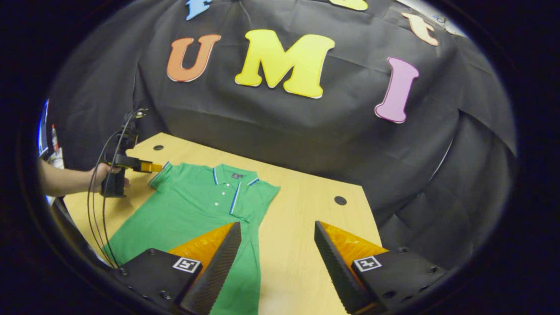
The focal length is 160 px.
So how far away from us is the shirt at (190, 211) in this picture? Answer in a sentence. I'd say 38.0 centimetres.
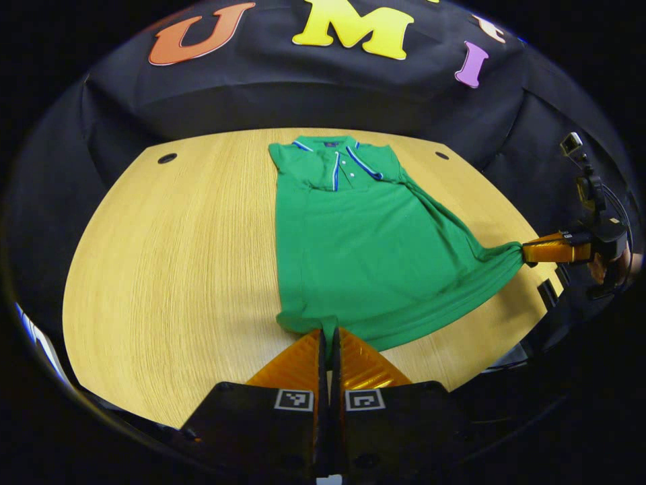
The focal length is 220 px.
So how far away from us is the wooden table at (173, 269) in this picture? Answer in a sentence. I'd say 22.1 centimetres.
